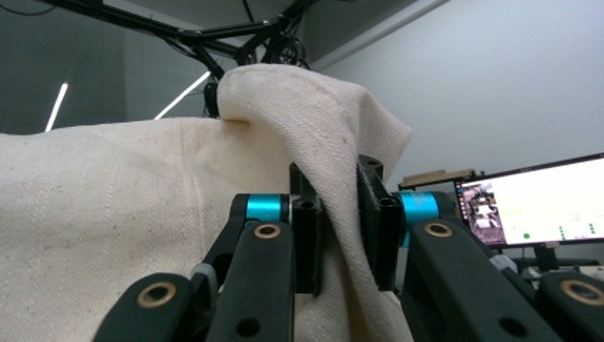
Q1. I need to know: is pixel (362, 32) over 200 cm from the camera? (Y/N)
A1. Y

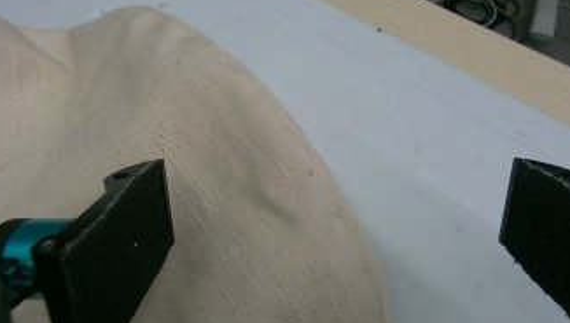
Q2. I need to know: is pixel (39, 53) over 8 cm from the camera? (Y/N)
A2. Y

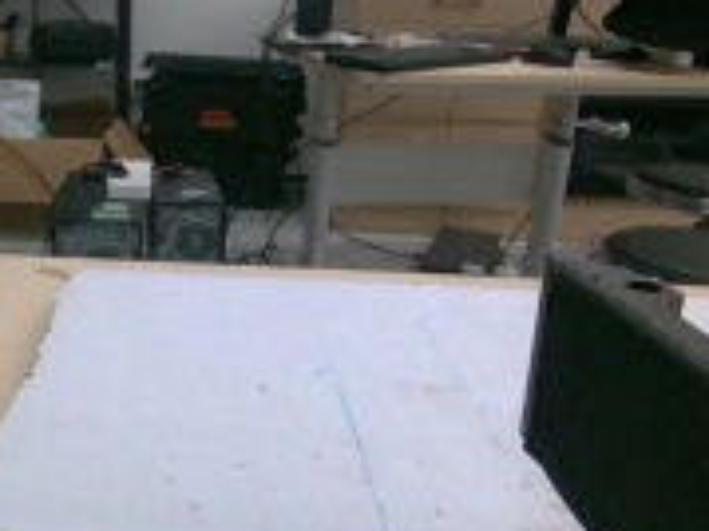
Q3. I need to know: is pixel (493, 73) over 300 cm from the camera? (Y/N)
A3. N

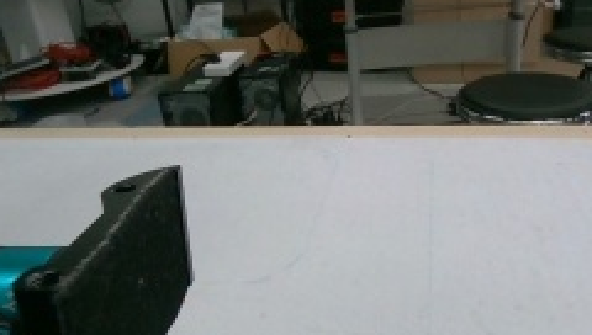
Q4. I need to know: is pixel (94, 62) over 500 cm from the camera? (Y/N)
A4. N

